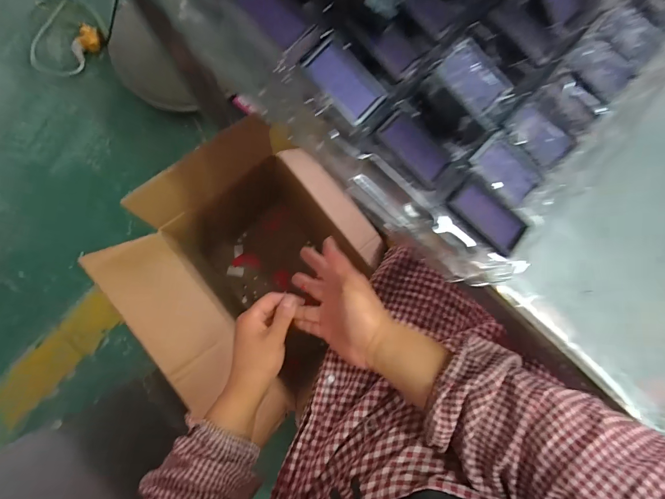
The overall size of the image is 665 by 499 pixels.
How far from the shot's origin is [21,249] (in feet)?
3.42

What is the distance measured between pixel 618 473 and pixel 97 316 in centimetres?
117.2

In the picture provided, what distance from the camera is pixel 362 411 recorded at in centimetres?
35.1

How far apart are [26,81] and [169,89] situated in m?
0.44

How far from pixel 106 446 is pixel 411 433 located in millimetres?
534

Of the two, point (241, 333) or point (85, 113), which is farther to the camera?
point (85, 113)

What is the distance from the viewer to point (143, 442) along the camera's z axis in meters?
0.61

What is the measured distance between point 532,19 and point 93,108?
125.7 centimetres

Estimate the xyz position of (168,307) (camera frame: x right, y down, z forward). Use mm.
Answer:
(-257, 90, 523)

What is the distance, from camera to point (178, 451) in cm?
32.5

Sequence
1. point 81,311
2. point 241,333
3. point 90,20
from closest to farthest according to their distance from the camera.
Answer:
point 241,333, point 81,311, point 90,20

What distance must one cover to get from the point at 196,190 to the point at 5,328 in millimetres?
931

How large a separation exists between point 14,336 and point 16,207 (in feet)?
1.31

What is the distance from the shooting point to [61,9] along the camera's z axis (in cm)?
107.5

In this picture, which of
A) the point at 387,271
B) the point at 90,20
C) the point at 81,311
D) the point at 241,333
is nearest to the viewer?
the point at 241,333

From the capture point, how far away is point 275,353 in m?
0.38

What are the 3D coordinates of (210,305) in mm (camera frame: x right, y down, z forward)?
(-209, 97, 576)

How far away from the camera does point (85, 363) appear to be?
915 millimetres

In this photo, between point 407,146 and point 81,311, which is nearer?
point 407,146

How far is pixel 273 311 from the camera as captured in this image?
41.4 centimetres

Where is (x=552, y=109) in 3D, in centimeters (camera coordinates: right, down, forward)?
(13.7, -8.7, 20.8)

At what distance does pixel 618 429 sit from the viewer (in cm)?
21.6

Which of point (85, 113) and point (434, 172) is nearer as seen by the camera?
point (434, 172)
